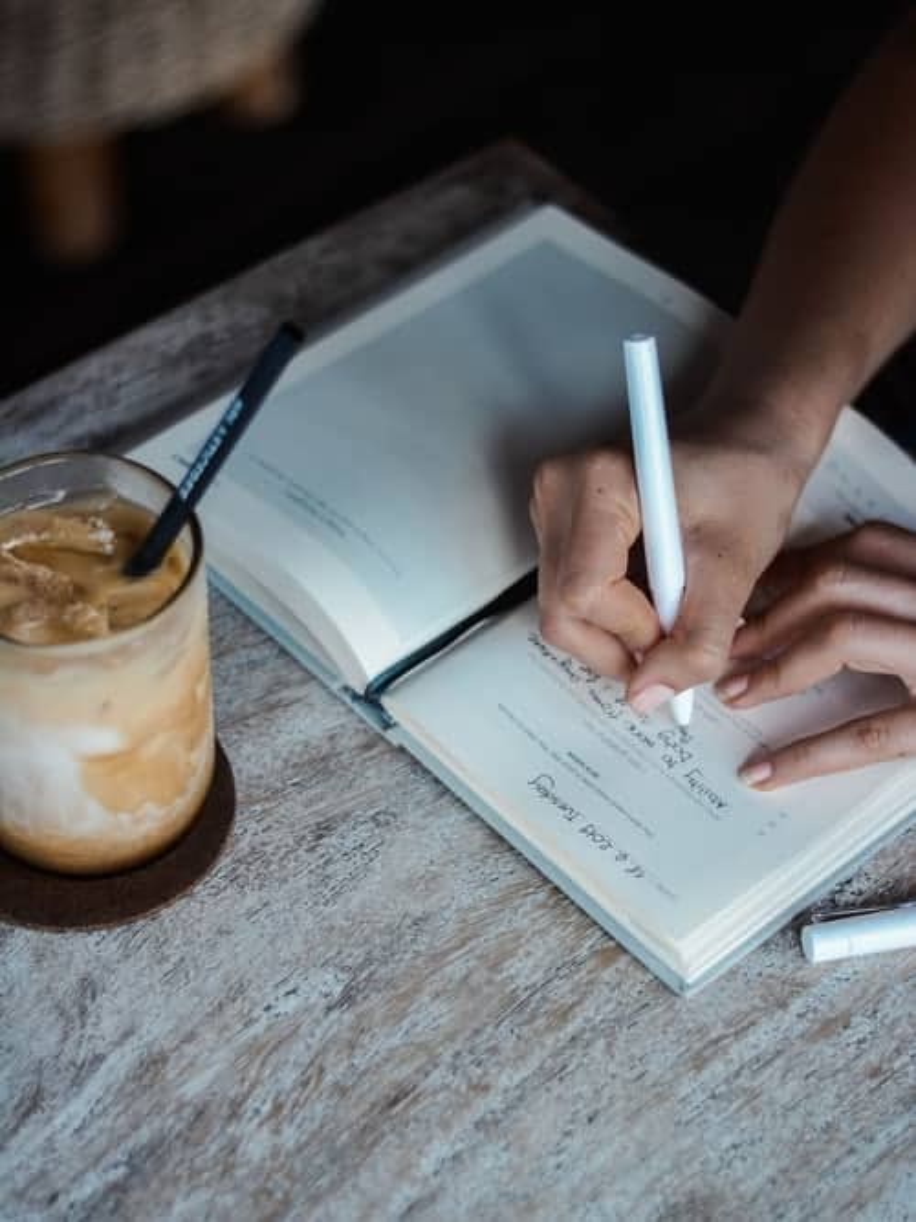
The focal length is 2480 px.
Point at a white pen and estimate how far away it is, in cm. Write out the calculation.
Pixel: (656, 490)
Edge pixels: (638, 336), (682, 724)
Span in pixels = sqrt((682 - 638)^2 + (724 - 336)^2) = 390 px
True span ≈ 13.1 cm
Distance = focal length * true span / span in pixels = 2480 * 13.1 / 390 = 83.3 cm
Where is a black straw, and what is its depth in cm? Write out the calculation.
Pixel: (215, 451)
Edge pixels: (134, 576), (295, 327)
Span in pixels = sqrt((295 - 134)^2 + (576 - 327)^2) = 297 px
True span ≈ 9.1 cm
Distance = focal length * true span / span in pixels = 2480 * 9.1 / 297 = 76.0 cm
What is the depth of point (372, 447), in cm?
93.2
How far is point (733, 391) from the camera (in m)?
0.935
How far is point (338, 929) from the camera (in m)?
0.824
